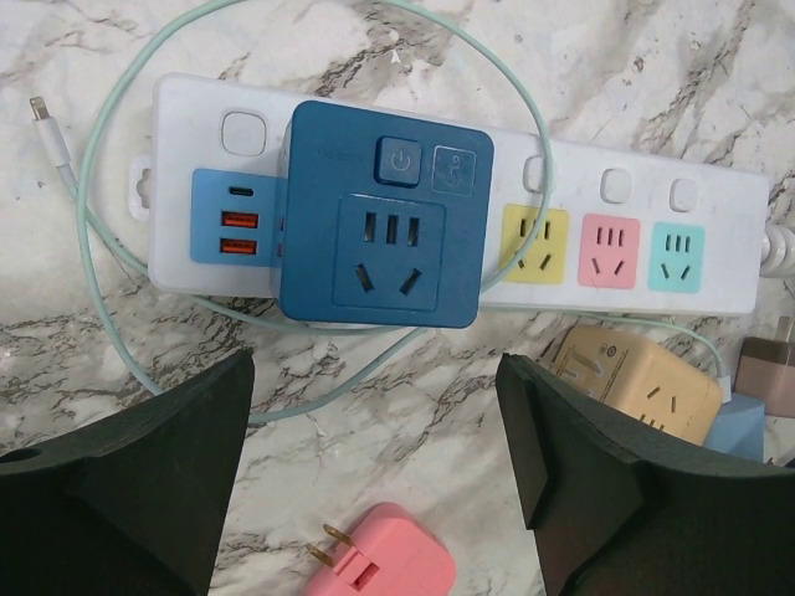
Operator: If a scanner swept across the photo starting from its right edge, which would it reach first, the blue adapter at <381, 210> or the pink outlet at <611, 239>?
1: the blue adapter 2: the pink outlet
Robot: 2
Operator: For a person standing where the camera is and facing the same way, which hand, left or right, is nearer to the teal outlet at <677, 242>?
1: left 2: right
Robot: 2
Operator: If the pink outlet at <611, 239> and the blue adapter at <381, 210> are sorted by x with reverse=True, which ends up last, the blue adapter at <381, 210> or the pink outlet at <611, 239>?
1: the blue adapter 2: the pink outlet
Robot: 1
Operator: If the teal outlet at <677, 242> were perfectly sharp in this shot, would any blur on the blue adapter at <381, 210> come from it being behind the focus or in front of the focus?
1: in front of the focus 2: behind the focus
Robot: 1
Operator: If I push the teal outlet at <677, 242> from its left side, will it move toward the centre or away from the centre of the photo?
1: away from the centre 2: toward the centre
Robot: 1
